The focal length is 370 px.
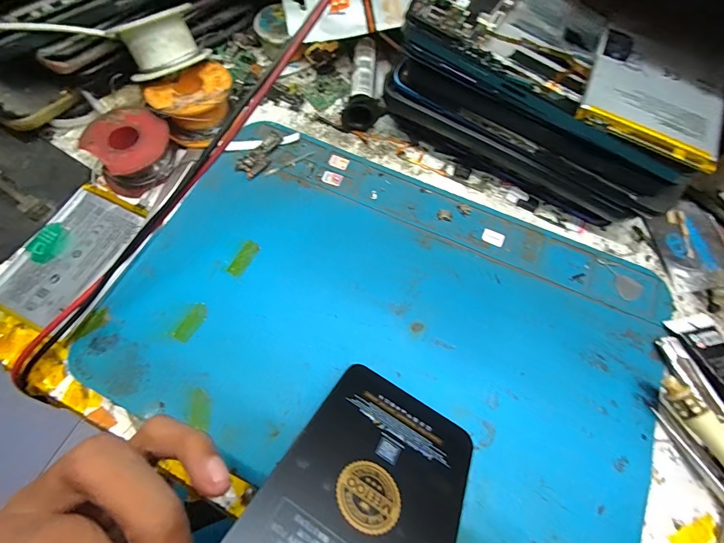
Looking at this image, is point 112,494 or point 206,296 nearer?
point 112,494

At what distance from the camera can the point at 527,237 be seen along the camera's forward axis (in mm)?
231

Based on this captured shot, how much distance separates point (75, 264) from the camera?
21.5cm

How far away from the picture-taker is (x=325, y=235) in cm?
22.9

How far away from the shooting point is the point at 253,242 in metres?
0.23

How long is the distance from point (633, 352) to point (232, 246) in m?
0.24

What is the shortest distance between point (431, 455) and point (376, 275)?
0.10 meters

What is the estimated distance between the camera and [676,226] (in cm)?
23.4

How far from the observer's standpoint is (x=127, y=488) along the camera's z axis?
97mm

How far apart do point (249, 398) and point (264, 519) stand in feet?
0.26

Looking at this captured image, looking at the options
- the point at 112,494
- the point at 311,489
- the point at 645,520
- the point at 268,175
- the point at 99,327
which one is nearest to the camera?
the point at 112,494

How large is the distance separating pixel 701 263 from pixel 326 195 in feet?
0.77

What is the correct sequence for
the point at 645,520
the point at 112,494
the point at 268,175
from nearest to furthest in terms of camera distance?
the point at 112,494
the point at 645,520
the point at 268,175

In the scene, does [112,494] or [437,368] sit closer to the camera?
[112,494]

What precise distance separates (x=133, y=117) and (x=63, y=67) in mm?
50

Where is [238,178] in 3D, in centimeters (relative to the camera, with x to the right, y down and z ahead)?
(-8.2, -6.1, 24.3)

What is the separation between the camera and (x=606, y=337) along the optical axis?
20.9 cm

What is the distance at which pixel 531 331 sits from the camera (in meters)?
0.21

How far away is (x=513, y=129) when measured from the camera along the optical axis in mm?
207

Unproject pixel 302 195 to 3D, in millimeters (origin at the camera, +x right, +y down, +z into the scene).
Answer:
(-39, -49, 239)

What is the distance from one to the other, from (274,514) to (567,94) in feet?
0.71

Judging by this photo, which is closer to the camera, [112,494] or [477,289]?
[112,494]

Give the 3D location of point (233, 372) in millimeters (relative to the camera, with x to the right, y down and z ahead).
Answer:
(-69, 54, 198)
